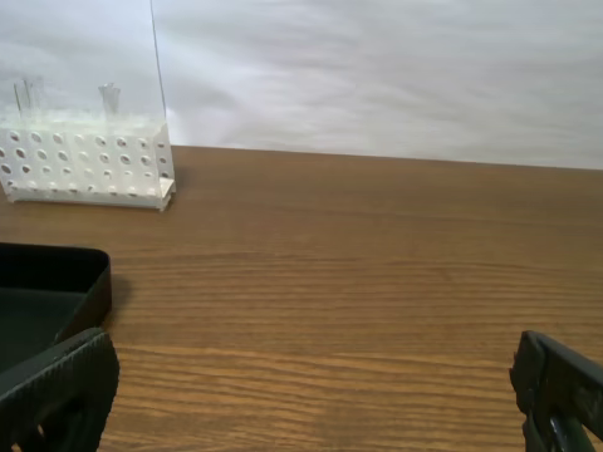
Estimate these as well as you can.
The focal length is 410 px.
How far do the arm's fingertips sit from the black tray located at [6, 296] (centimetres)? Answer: 34.8
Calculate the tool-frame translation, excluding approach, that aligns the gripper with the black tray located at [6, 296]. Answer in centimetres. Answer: left by 25.7, then down by 13.4
